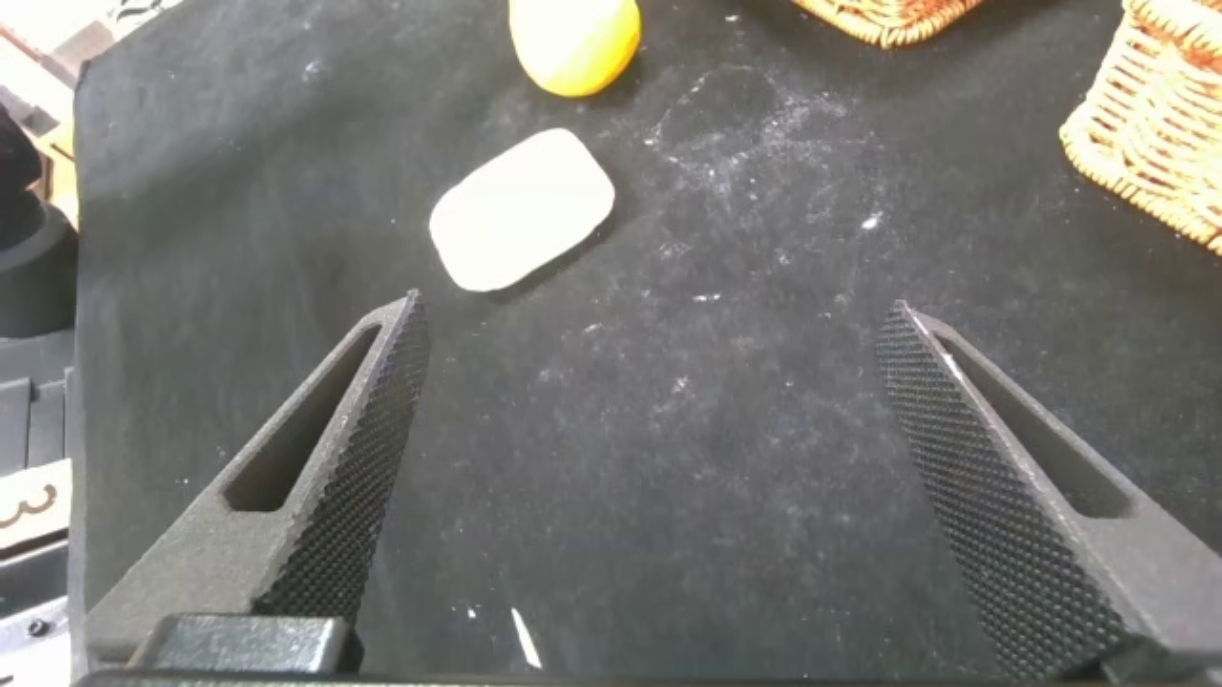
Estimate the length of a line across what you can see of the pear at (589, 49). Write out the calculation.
Physical size ≈ 6.5 cm
Endpoints: (514, 49), (636, 49)
Size in the image = 636 − 514 = 122 px
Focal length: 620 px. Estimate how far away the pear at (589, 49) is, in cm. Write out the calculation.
Distance from the camera = focal length × physical size / size in the image = 620 × 6.5 / 122 = 33.0 cm
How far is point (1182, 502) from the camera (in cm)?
18.0
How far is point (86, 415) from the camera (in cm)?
35.5
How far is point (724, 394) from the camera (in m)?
0.239
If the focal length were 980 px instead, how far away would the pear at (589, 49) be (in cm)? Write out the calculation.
Distance from the camera = focal length × physical size / size in the image = 980 × 6.5 / 122 = 52.2 cm
